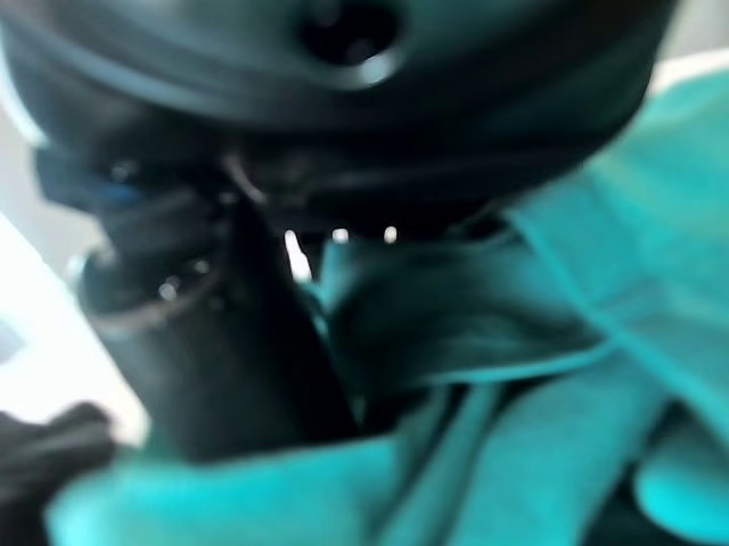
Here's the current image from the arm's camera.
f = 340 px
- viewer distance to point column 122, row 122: 4 cm
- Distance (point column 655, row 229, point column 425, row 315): 8 cm
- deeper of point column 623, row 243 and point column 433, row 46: point column 623, row 243
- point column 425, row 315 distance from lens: 8 cm
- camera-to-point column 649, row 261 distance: 9 cm
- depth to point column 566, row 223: 8 cm
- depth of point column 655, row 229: 10 cm
